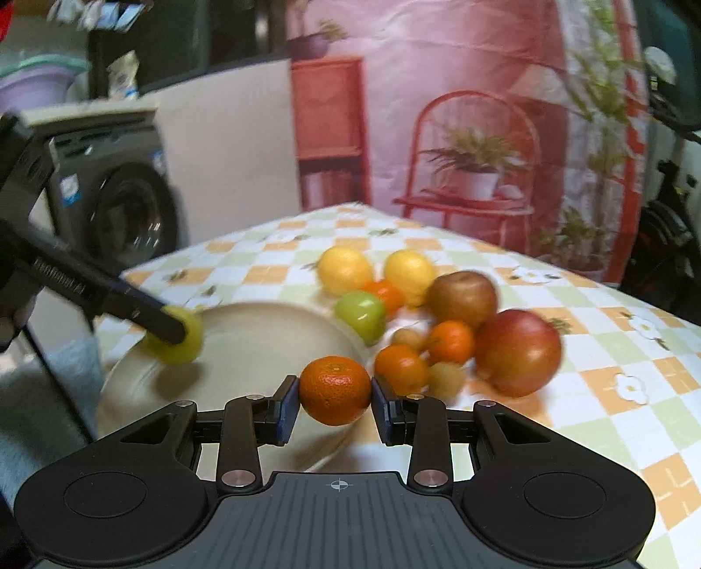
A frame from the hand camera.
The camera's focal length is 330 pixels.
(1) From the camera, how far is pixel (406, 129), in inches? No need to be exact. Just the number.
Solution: 32
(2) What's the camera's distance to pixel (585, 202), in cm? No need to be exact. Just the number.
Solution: 82
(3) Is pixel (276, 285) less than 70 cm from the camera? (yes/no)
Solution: Yes
